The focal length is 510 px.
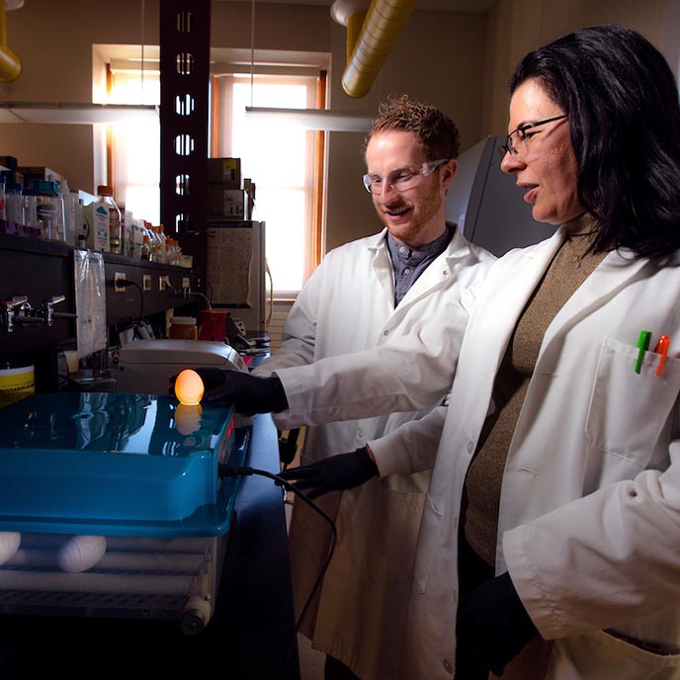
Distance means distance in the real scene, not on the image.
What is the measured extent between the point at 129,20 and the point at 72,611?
18.5ft

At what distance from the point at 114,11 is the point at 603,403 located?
5.76 metres

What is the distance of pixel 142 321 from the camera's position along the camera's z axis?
2207 millimetres

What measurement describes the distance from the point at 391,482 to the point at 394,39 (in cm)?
321

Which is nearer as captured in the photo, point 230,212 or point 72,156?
point 230,212

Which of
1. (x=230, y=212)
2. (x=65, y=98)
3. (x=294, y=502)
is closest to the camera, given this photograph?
(x=294, y=502)

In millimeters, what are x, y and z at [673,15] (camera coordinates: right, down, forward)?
(1549, -1507, 2352)

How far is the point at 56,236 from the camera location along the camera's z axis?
47.3 inches

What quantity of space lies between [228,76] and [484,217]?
3.41 m

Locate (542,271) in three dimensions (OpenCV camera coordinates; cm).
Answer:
(39, -13, 98)

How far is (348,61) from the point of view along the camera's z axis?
4.30 meters

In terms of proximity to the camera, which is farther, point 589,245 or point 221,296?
point 221,296

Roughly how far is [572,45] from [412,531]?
41.9 inches

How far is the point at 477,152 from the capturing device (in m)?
3.42

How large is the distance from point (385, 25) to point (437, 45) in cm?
214

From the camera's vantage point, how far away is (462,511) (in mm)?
1020

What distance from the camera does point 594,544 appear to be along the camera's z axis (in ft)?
2.25

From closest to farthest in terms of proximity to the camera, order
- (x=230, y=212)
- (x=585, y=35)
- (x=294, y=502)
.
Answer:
(x=585, y=35) < (x=294, y=502) < (x=230, y=212)

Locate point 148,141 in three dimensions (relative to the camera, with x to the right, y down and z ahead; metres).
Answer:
(-1.96, -2.04, 5.20)

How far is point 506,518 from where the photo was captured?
87 cm

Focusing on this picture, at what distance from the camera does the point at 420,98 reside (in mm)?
5059

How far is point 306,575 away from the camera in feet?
4.47

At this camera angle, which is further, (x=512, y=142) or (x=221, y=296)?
(x=221, y=296)
